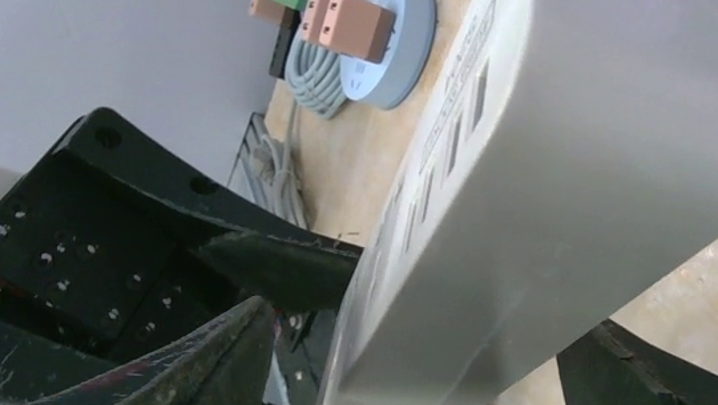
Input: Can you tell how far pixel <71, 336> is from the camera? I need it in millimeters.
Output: Roughly 191 mm from the viewpoint.
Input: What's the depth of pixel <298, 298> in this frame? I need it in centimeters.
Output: About 21.4 cm from the camera.
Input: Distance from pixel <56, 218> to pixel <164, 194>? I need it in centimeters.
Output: ~3.3 cm
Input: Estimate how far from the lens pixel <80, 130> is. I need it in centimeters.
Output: 19.4 cm.
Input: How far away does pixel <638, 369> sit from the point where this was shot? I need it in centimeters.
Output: Close to 8.7 cm.
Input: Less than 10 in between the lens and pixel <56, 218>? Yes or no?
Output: yes
